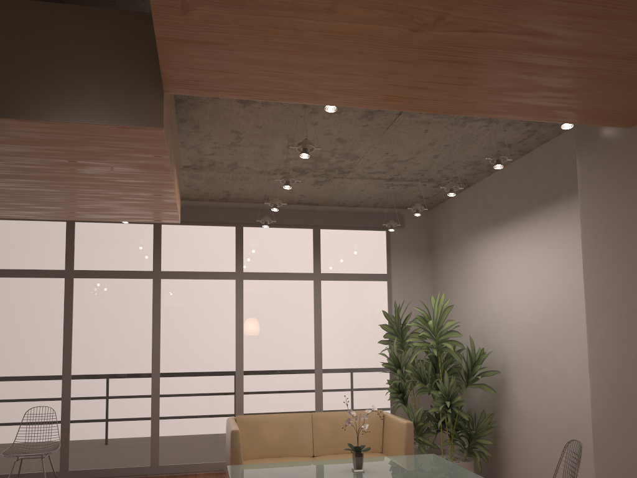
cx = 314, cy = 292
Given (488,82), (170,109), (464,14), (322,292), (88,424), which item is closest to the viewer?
(464,14)

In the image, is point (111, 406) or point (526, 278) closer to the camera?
point (526, 278)

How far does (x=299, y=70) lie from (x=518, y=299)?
3.89 m

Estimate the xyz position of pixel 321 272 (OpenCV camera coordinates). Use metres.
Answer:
(0.09, -0.27, 7.26)

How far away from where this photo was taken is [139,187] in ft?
11.8

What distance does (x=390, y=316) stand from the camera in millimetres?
7392

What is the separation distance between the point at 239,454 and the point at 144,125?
334 centimetres

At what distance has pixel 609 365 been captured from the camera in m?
3.30

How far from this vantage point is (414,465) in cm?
456

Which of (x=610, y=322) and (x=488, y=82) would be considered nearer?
(x=488, y=82)

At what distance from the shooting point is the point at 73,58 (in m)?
2.57

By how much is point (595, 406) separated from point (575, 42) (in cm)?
221

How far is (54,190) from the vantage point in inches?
144

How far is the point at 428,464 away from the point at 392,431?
1.14 m

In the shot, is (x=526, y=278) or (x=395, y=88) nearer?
(x=395, y=88)

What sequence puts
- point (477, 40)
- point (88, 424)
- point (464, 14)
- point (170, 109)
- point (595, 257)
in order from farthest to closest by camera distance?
point (88, 424), point (595, 257), point (170, 109), point (477, 40), point (464, 14)

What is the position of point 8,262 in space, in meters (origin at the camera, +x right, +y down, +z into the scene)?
(-3.63, -0.35, 6.51)

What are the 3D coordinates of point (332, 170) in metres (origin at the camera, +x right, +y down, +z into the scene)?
(0.19, -1.29, 5.82)

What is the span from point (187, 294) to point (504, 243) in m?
3.79

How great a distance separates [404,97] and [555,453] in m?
3.70

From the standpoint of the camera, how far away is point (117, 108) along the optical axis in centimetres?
259

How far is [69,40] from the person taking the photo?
2.57 m

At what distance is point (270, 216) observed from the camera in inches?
281
